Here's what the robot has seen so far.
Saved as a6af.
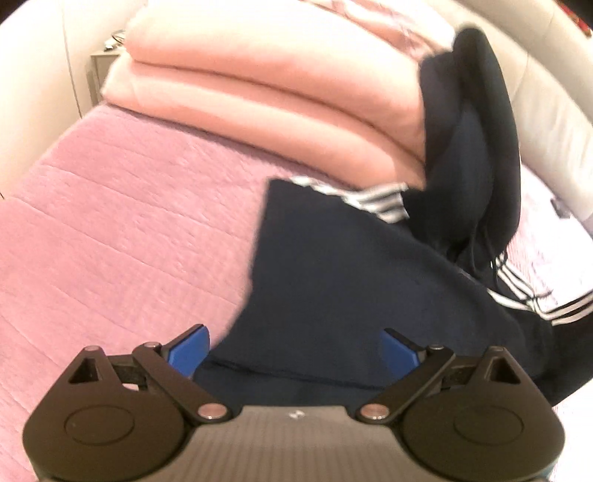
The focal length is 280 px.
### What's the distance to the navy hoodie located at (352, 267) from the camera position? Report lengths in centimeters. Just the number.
26.8

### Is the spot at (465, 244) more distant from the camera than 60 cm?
No.

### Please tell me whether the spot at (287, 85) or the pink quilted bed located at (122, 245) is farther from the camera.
spot at (287, 85)

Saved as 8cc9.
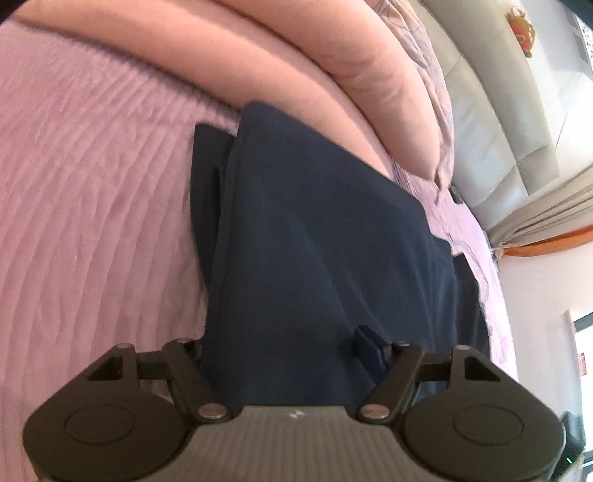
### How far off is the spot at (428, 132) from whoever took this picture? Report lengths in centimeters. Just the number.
34.2

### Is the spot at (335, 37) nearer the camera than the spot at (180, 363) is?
No.

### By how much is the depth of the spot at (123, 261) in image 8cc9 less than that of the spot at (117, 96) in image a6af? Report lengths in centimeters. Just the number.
20.7

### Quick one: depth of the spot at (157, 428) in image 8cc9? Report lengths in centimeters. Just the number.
4.7

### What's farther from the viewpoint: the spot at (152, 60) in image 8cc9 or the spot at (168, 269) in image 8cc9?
spot at (152, 60) in image 8cc9

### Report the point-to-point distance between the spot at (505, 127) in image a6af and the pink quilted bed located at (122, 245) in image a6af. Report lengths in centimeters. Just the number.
44.5

